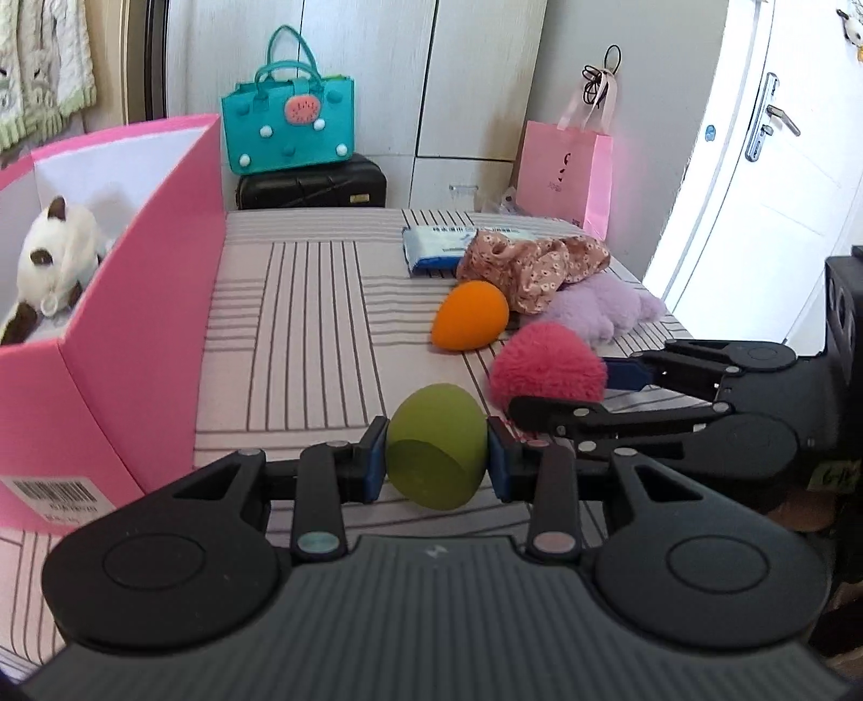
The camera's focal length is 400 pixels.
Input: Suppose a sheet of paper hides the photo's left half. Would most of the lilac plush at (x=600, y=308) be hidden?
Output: no
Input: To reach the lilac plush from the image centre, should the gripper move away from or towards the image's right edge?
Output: towards
